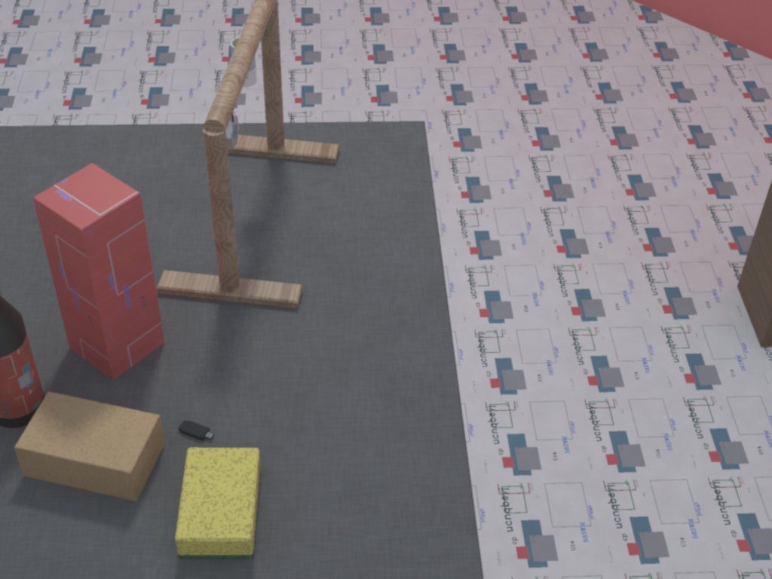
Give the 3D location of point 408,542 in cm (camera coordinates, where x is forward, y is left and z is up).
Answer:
(107.1, -2.1, -23.5)

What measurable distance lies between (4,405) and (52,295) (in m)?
0.193

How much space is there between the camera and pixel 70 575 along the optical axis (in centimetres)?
103.8

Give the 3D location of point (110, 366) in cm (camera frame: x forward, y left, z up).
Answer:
(119.0, 28.4, -8.0)

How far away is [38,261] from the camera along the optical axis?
1.334m

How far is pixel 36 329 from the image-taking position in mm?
1256

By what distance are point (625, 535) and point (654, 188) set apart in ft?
3.471

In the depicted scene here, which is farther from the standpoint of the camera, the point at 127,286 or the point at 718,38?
the point at 718,38

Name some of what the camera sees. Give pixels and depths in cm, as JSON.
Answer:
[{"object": "box", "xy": [101, 268], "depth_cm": 110.8}]

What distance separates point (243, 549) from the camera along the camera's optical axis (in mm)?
1042

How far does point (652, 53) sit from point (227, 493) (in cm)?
260.8

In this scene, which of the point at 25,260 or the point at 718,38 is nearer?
the point at 25,260

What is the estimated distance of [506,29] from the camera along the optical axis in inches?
134.87

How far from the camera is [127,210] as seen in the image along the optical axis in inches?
43.20

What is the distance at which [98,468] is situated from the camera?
3.522ft

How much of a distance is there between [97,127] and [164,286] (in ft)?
1.114

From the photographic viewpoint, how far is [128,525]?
42.43 inches

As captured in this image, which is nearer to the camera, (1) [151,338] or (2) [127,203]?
(2) [127,203]
